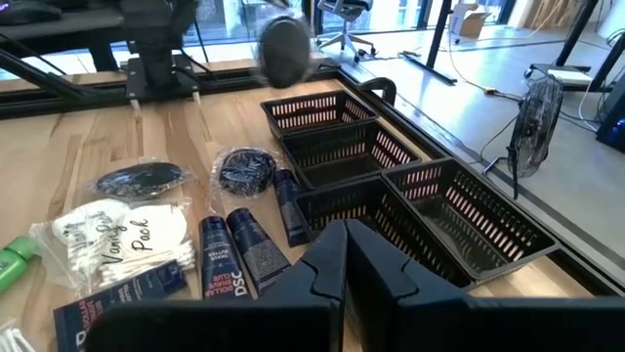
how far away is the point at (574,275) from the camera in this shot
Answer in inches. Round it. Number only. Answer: 13
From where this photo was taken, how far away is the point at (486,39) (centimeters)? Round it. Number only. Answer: 415
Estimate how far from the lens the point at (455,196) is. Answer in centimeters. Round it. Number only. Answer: 40
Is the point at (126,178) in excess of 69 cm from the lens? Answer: No
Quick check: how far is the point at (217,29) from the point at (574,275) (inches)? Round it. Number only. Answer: 139
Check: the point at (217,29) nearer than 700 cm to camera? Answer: Yes
